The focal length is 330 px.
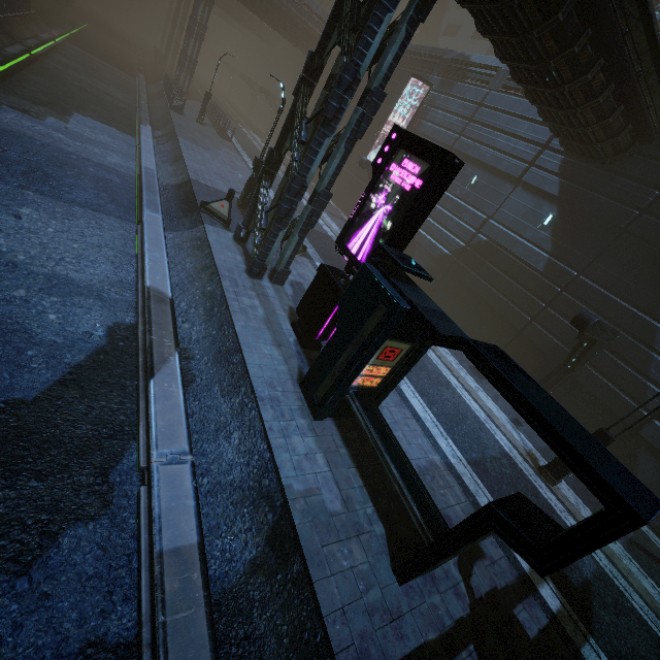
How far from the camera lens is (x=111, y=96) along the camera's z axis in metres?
24.7

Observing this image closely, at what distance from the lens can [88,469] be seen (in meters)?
5.56

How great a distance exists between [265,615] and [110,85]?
123 ft

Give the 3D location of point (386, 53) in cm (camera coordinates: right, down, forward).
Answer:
(148, -727, 866)

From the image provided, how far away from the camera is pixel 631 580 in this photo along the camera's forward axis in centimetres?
923

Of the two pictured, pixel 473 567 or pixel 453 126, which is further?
pixel 453 126

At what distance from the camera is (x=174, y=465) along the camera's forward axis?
5609 millimetres

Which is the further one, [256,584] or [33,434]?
[33,434]

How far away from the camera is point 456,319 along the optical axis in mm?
20156

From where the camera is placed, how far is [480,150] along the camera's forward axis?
20406 mm

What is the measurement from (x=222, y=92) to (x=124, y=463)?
79741mm

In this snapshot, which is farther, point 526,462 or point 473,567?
point 526,462

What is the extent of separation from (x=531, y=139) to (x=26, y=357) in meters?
23.2

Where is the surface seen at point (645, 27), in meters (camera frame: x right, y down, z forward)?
(9.37, -9.00, 9.81)

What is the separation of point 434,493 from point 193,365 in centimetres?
664

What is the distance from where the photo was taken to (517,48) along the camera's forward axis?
1083 cm

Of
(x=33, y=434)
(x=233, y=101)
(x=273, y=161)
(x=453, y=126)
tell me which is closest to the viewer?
(x=33, y=434)

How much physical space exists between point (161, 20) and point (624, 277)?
3733 inches

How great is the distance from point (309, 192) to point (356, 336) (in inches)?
1044

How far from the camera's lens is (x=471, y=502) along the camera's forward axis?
8281 millimetres

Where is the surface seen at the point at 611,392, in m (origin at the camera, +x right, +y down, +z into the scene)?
(11.78, 2.61, 13.83)

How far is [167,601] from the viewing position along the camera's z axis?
4246mm

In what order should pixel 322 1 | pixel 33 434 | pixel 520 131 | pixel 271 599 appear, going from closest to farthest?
1. pixel 271 599
2. pixel 33 434
3. pixel 520 131
4. pixel 322 1
